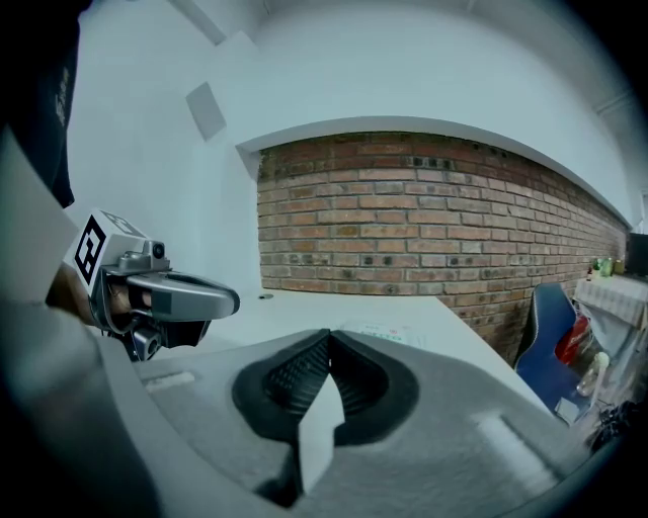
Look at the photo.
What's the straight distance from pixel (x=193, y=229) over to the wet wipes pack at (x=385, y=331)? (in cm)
70.2 cm

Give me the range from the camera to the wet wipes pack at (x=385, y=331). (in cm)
29.3 cm

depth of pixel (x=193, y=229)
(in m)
0.468 m

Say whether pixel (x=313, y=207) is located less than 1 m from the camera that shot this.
Yep

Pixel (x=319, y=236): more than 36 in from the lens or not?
Nope

